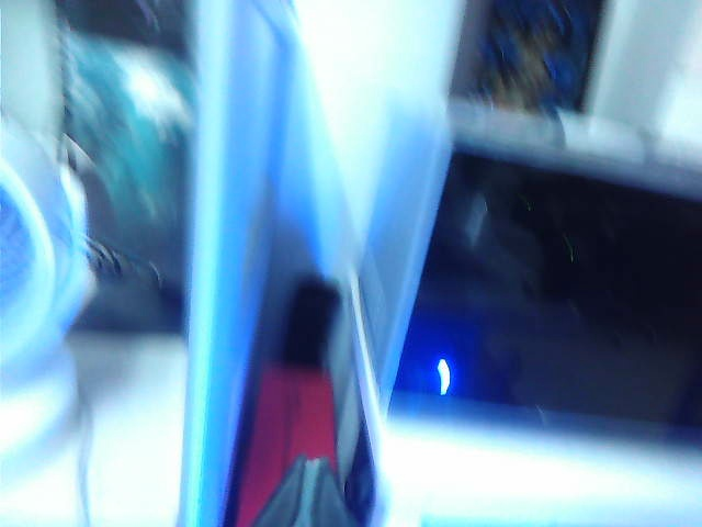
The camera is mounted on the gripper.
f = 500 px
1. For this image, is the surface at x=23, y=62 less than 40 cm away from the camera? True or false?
false
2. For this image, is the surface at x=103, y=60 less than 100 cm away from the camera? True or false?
true
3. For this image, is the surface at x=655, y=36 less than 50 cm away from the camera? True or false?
false
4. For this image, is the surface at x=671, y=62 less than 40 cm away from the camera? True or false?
false
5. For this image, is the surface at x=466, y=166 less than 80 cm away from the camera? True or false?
true
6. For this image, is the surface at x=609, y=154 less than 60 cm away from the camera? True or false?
true
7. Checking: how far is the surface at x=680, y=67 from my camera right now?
77.2 cm
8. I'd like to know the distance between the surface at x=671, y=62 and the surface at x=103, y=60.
81.5 cm
